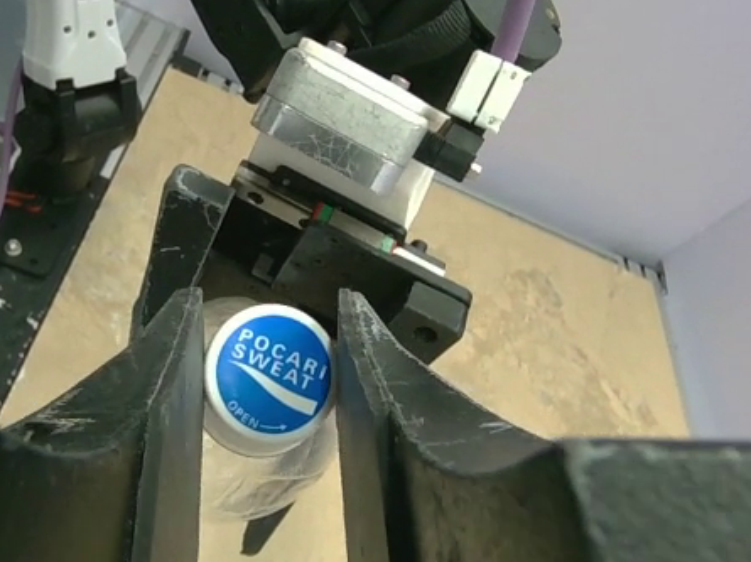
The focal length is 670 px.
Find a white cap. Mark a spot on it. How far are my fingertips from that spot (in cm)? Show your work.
Where the fingertips would meet: at (273, 306), depth ≈ 14.9 cm
White cap: at (269, 355), depth ≈ 13.1 cm
Ahead = object depth - fingertip depth = 13.1 - 14.9 = -1.8 cm
Right of the fingertips ≈ -0.1 cm
Down from the fingertips ≈ 0.8 cm
Total distance = sqrt(ahead^2 + right^2 + down^2) = sqrt((-1.8)^2 + (-0.1)^2 + 0.8^2) = 2.0 cm
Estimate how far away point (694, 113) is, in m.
0.772
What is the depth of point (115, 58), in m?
0.507
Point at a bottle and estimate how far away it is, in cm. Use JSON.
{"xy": [269, 410], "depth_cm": 12.7}
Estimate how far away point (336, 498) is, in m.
0.545
